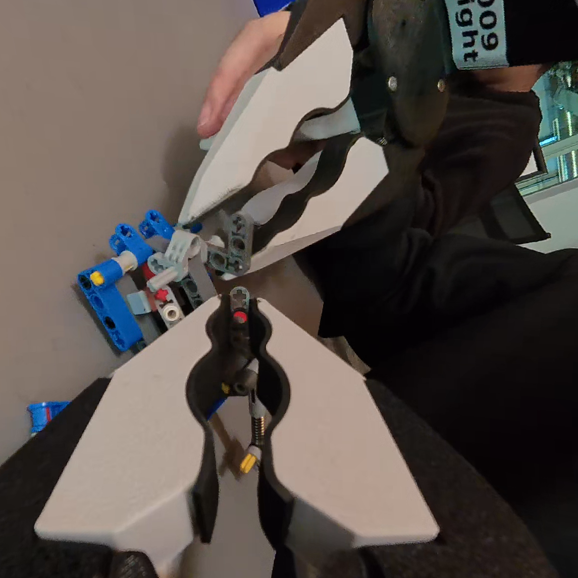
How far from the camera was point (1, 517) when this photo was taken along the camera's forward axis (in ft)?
0.18

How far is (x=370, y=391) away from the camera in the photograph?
9.3cm

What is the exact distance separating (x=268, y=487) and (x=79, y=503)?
3.4 cm

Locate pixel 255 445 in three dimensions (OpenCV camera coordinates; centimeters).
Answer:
(-1.6, 7.4, 17.8)

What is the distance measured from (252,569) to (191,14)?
1.189 ft

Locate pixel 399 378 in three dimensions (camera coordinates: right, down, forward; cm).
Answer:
(8.2, 7.3, 31.8)

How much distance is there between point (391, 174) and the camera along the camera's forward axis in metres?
0.22

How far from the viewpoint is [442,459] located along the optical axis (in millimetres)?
77

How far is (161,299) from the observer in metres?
0.14

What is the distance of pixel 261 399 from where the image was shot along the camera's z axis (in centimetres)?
10.7

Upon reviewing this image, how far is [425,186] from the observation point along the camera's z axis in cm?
80.7

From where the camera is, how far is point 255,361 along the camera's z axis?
0.15m

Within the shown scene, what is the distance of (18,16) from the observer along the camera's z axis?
161 mm

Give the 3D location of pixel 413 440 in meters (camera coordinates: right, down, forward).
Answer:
(0.024, 0.031, 0.081)
